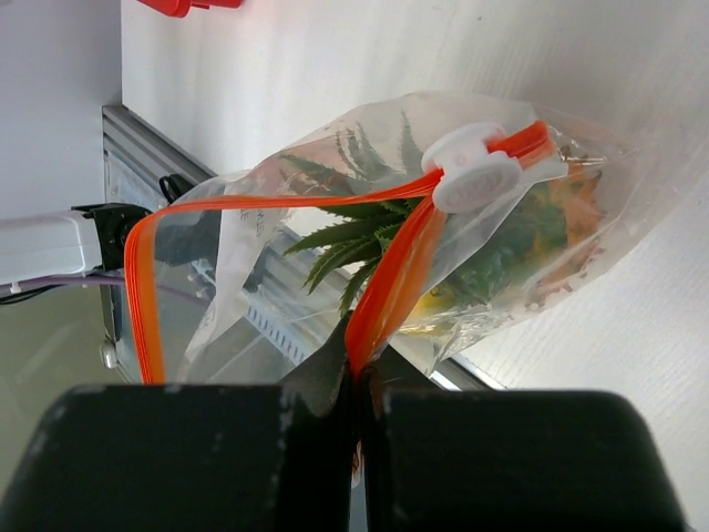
depth at point 121,325 (millimetres) = 870
point 260,433 depth (from camera) (millimetres) = 33
d(point 523,34, point 45,245) (millimetres) = 436
sensor-to-point 45,245 distance (millimetres) = 403
shallower of point 495,453 and point 523,34 = point 495,453
point 234,83 ↔ point 260,433 distance (millimetres) = 488
point 0,358 camera distance (millimetres) = 1044
